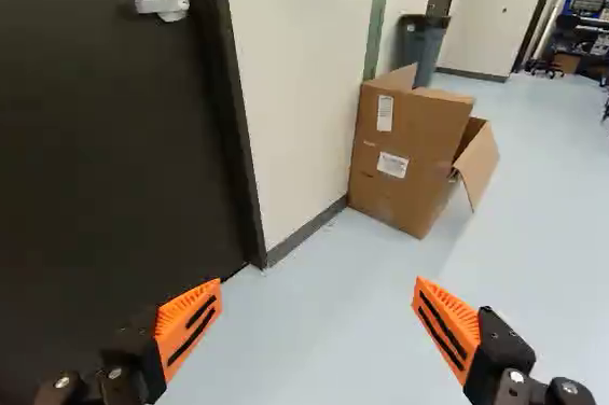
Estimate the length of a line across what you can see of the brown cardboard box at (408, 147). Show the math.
Physical size ~ 75.7 cm
Edges: (357, 123), (487, 185)
Size in pixels = sqrt((487 - 357)**2 + (185 - 123)**2) = 144 px
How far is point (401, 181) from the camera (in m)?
1.273
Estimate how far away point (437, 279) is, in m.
1.197
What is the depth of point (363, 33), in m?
1.024
